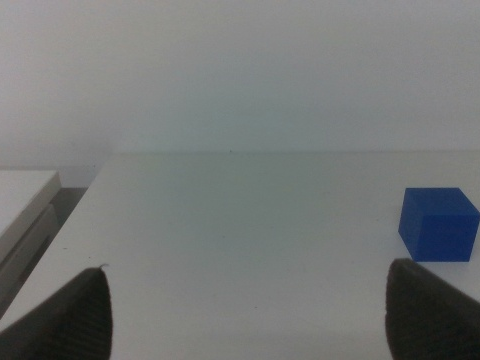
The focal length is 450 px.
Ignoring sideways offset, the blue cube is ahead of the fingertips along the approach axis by 25.3 cm.
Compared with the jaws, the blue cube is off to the right.
